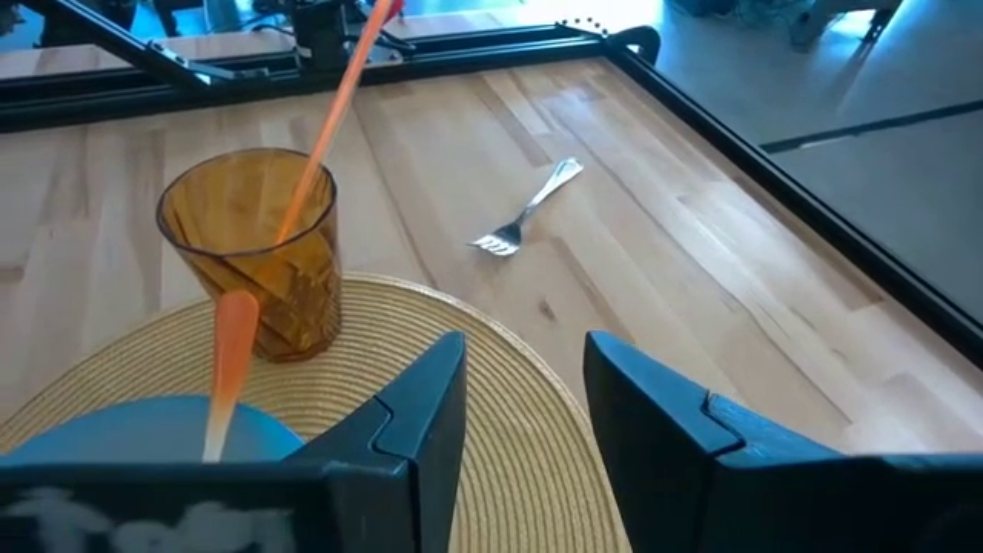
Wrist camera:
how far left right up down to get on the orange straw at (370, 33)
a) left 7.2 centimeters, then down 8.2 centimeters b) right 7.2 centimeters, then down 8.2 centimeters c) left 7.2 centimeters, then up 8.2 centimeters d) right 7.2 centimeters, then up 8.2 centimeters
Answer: c
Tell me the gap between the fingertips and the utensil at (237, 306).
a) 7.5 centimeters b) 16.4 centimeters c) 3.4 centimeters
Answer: b
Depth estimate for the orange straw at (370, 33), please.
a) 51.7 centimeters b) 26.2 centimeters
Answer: b
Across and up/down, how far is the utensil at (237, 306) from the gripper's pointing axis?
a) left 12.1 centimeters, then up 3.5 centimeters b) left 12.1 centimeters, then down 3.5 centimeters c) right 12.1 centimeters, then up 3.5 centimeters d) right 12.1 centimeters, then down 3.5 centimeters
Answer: b
